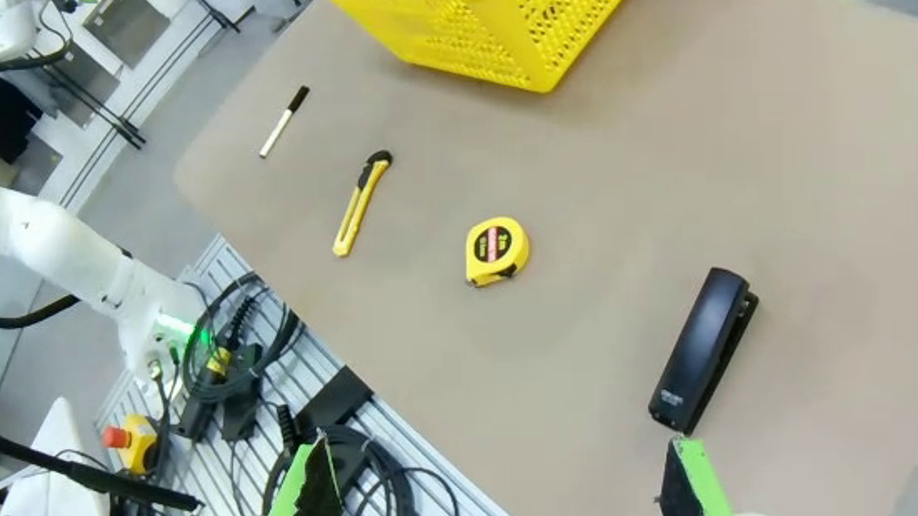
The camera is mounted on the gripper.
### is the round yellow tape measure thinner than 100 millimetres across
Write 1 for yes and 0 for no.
1

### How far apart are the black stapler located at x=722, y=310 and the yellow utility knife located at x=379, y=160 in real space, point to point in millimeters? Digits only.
461

